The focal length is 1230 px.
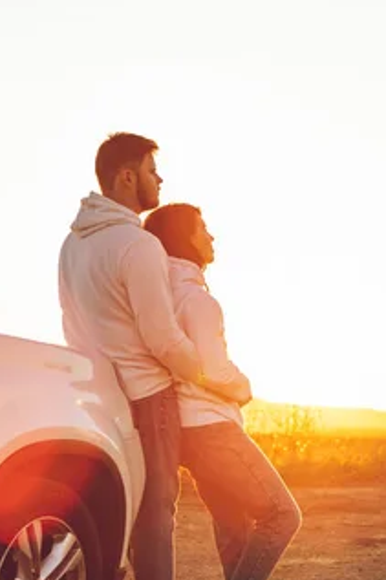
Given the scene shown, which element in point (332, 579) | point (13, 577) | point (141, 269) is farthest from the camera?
point (332, 579)

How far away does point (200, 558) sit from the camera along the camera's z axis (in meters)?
8.93

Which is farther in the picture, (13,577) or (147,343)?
(147,343)

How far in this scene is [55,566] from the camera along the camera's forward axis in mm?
4682

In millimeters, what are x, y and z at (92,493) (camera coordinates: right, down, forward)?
(-418, 845, 5073)

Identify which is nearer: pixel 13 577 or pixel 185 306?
pixel 13 577

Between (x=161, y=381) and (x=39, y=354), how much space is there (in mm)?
826

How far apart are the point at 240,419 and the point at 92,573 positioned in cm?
120

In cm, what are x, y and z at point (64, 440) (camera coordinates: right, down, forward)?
(-50, 58, 474)

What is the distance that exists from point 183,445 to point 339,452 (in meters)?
14.1

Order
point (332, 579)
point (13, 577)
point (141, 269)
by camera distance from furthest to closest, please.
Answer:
point (332, 579) > point (141, 269) > point (13, 577)

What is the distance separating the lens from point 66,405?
4.82 meters

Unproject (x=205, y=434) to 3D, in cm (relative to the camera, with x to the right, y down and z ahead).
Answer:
(6, 66, 556)

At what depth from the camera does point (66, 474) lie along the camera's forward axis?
4861mm

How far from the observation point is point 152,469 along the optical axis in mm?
5396

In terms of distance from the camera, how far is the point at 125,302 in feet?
18.1

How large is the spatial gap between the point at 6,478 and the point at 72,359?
709 mm

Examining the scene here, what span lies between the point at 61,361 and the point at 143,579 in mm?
1219

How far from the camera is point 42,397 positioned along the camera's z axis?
4.70 metres

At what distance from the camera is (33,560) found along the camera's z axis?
460cm

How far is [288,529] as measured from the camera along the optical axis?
5.58 metres

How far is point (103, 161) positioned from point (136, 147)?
6.6 inches

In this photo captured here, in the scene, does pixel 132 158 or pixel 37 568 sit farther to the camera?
pixel 132 158
